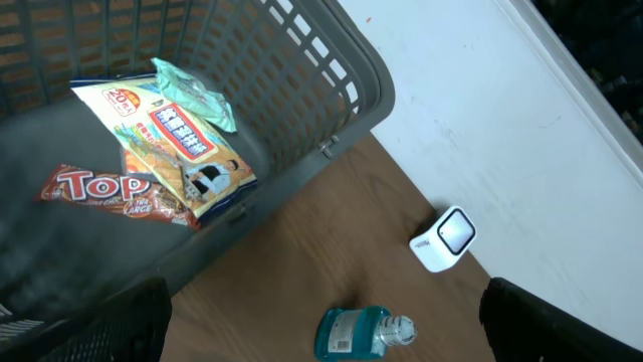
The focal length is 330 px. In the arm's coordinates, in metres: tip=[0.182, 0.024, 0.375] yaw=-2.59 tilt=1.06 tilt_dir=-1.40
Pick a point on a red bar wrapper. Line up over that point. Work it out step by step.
Red bar wrapper: at (131, 196)
Going straight down, the gripper lands at: (139, 339)
Offset right in the picture ≈ -0.054 m
Offset up in the picture ≈ 0.155 m
Picture right, in the arm's axes = (cos(yaw), sin(yaw)) = (cos(-2.59), sin(-2.59)) = (-0.852, -0.524)
Picture up, in the arm's axes = (-sin(yaw), cos(yaw)) = (0.524, -0.852)
Move = offset right × picture right + offset up × picture up = -0.054 × (-0.852, -0.524) + 0.155 × (0.524, -0.852) = (0.127, -0.104) m
Target = tip + move = (0.182, 0.024) + (0.127, -0.104) = (0.309, -0.080) m
Distance to move = √(0.127² + (-0.104)²) = 0.164 m
Lined up before moving (within 0.02 m)? 0.164 ≥ 0.02, so no
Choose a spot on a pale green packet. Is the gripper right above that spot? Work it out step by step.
Pale green packet: at (182, 88)
Going straight down, the gripper lands at: (139, 339)
Offset right in the picture ≈ -0.035 m (measured parallel to the ground, though from here the point appears right of the landing spot)
Offset up in the picture ≈ 0.302 m
Picture right, in the arm's axes = (cos(yaw), sin(yaw)) = (cos(-2.59), sin(-2.59)) = (-0.852, -0.524)
Picture up, in the arm's axes = (-sin(yaw), cos(yaw)) = (0.524, -0.852)
Move = offset right × picture right + offset up × picture up = -0.035 × (-0.852, -0.524) + 0.302 × (0.524, -0.852) = (0.188, -0.239) m
Target = tip + move = (0.182, 0.024) + (0.188, -0.239) = (0.370, -0.215) m
Distance to move = √(0.188² + (-0.239)²) = 0.304 m
Lined up (within 0.02 m)? 0.304 ≥ 0.02, so no
